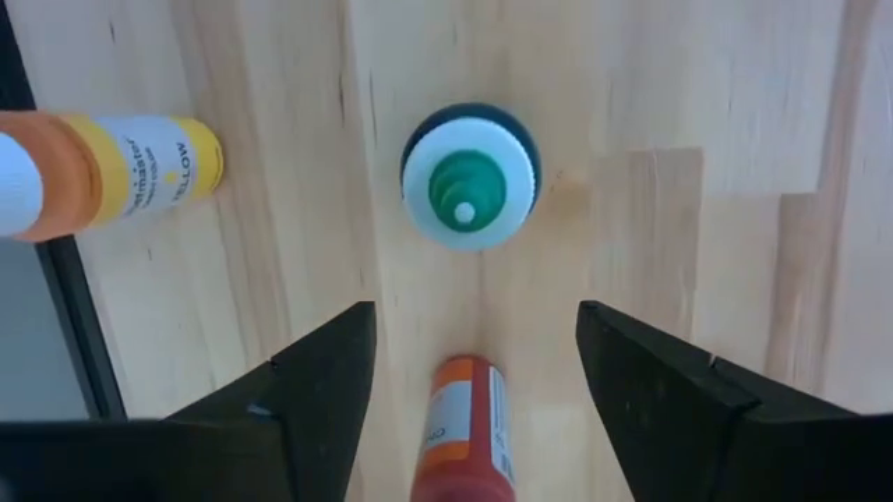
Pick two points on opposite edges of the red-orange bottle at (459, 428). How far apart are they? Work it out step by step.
Actual size ≈ 3.1 cm
Endpoints: (424, 428), (508, 428)
Size in pixels = 508 - 424 = 84 px
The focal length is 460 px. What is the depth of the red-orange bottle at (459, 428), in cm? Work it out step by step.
Distance = focal length × actual size / size in pixels = 460 × 3.1 / 84 = 17.0 cm
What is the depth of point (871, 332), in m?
0.189
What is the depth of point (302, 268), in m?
0.201
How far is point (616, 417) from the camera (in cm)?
9.1
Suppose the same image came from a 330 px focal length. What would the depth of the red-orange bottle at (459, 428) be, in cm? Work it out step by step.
Distance = focal length × actual size / size in pixels = 330 × 3.1 / 84 = 12.2 cm
